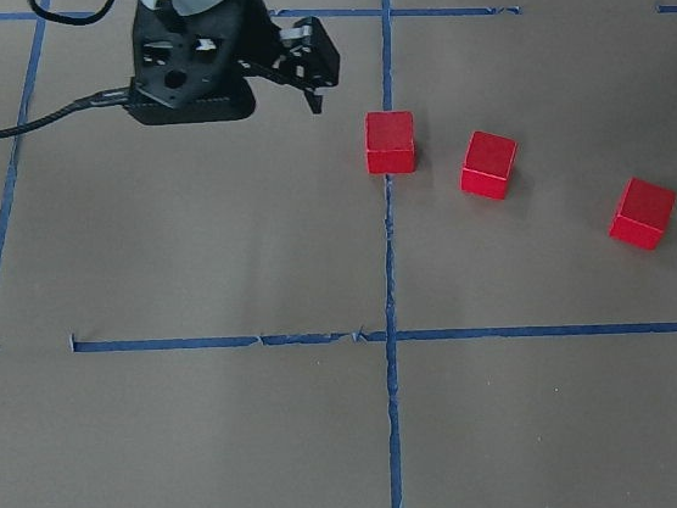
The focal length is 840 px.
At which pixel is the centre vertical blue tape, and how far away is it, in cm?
(397, 493), 77.6 cm
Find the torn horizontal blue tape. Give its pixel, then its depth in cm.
(166, 344), 82.0 cm
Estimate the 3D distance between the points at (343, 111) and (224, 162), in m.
0.141
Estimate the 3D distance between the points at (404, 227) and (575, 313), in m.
0.198
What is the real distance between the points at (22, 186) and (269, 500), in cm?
42.4
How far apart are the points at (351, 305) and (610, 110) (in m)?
0.370
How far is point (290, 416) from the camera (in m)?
0.803
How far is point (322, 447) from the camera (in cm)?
78.6
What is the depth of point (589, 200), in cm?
90.8
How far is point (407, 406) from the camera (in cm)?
81.1
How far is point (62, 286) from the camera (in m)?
0.842
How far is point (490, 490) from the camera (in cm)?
78.1
